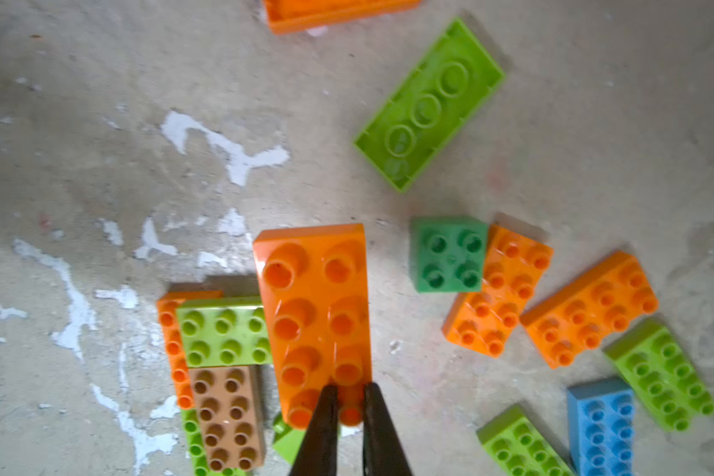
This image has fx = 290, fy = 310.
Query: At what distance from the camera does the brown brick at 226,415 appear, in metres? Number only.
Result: 0.155
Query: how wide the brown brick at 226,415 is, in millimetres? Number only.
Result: 32
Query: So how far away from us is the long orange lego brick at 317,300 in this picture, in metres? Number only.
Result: 0.085
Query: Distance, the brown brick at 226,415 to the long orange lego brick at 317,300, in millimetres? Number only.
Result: 116
